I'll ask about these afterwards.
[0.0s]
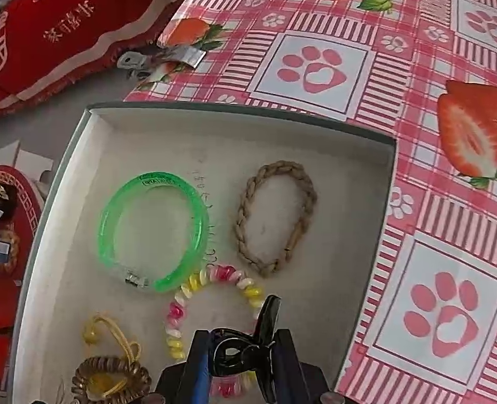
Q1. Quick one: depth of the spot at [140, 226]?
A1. about 19.9 cm

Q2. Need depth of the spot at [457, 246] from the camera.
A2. about 15.0 cm

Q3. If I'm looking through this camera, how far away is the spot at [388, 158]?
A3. about 15.0 cm

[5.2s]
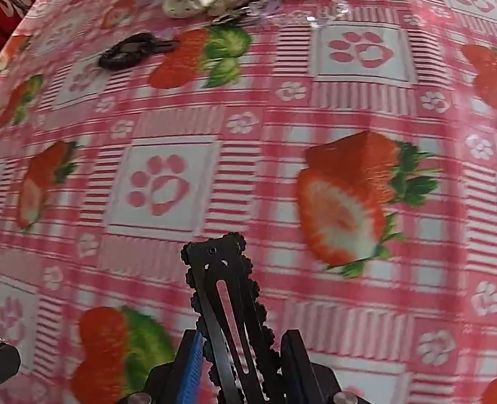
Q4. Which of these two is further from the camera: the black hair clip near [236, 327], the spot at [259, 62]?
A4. the spot at [259, 62]

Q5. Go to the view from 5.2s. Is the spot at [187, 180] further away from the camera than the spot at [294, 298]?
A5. yes

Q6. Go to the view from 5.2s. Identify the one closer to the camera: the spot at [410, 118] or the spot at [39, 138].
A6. the spot at [410, 118]

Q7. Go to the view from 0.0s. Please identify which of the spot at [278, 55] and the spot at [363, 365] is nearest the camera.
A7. the spot at [363, 365]

